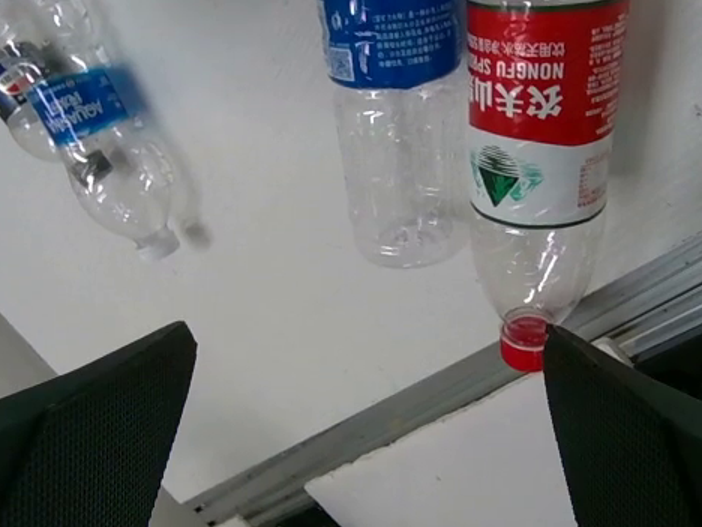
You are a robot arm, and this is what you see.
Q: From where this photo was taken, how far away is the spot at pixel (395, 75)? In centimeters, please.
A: The camera is 25.4 cm from the spot at pixel (395, 75).
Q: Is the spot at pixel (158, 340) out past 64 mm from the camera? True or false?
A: True
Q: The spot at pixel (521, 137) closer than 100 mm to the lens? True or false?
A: False
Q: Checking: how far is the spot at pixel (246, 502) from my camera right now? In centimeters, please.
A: Roughly 76.3 cm from the viewpoint.
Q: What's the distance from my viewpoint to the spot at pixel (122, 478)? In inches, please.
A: Somewhere near 4.5 in.
